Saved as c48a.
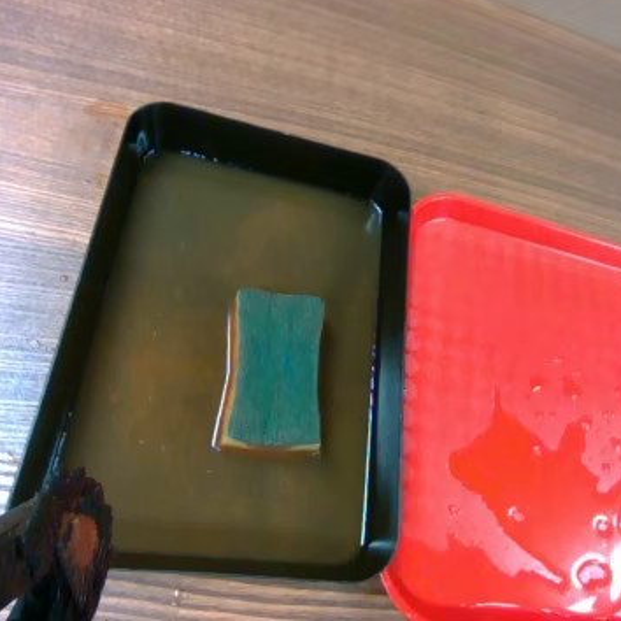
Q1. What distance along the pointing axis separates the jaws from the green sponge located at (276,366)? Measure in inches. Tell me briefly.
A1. 8.1 inches.

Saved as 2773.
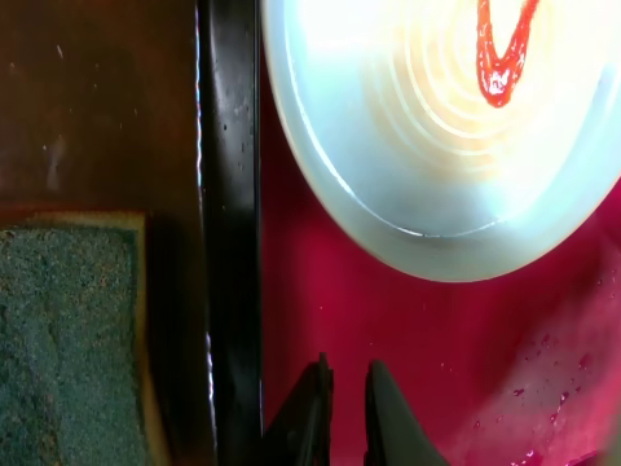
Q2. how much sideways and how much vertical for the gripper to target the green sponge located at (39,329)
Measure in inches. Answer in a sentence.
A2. I'd say 2.8 inches to the left and 0.3 inches up.

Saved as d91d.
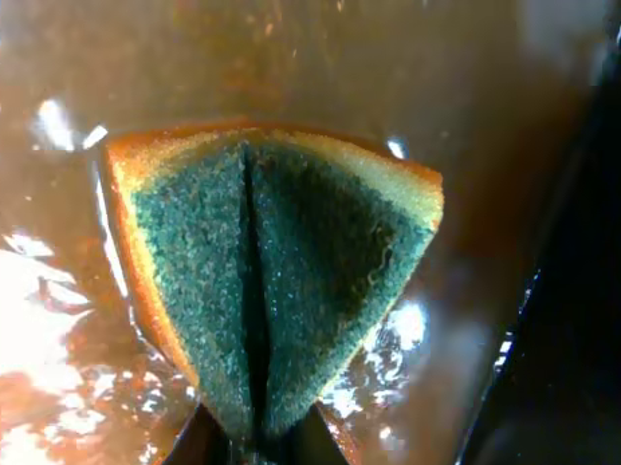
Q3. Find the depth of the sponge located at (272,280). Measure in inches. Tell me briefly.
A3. Looks like 2.8 inches.

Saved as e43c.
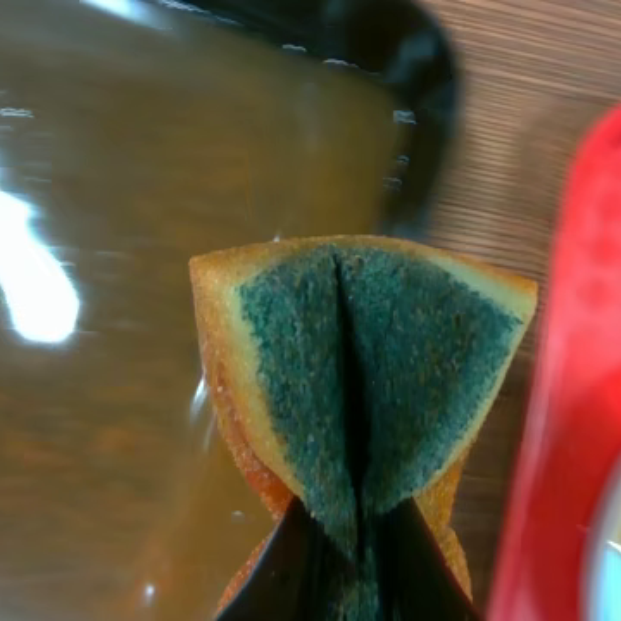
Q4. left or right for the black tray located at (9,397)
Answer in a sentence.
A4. For the black tray located at (9,397), it's left.

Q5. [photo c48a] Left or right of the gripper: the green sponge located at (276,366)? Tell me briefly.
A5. Confirmed: left.

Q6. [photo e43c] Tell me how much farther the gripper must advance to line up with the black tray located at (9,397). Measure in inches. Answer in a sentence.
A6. The black tray located at (9,397) is 2.9 inches ahead.

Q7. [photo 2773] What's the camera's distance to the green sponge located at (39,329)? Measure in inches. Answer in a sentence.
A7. It's about 3.9 inches away.

